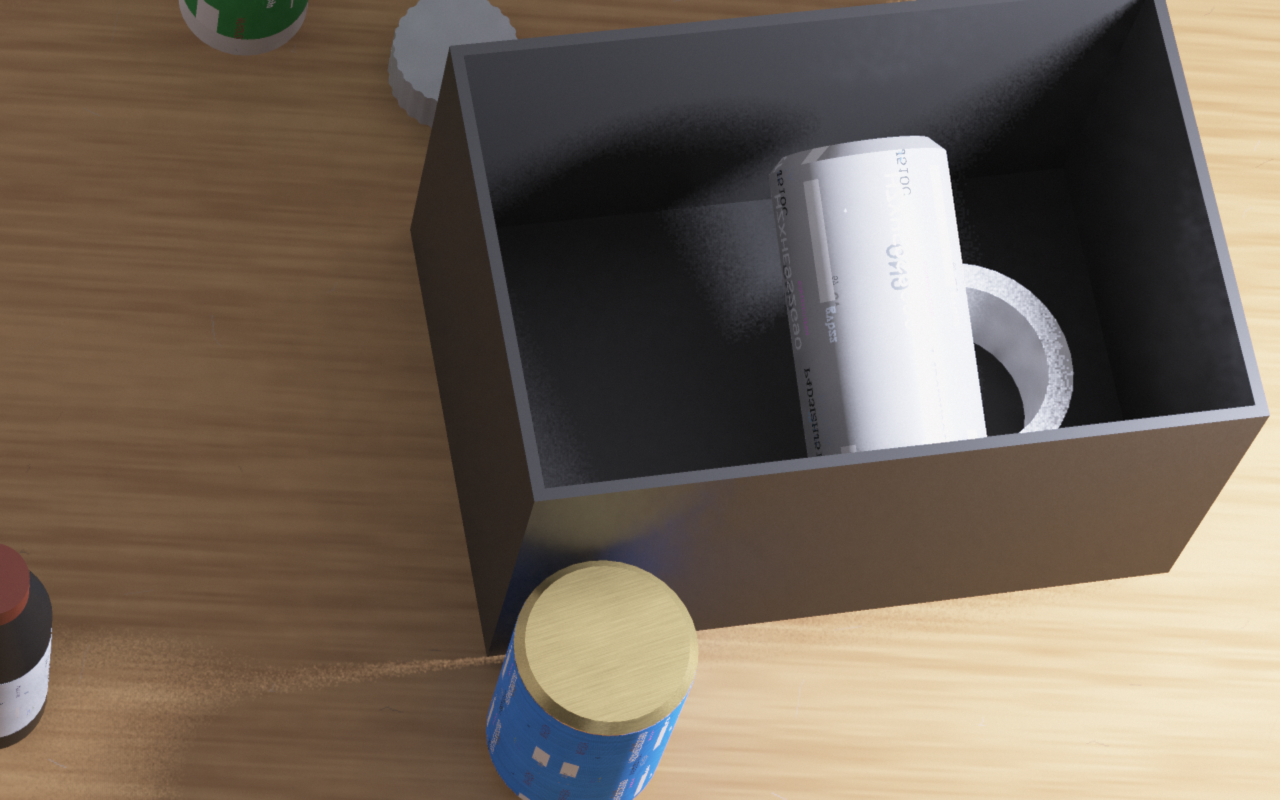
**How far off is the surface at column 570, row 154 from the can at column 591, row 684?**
26 centimetres

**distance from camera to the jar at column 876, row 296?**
193 centimetres

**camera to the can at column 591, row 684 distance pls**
187 centimetres

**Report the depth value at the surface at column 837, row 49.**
197 centimetres

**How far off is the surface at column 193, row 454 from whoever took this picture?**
201 centimetres

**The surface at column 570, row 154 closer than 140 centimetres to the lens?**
No

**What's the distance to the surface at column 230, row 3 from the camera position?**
204 centimetres

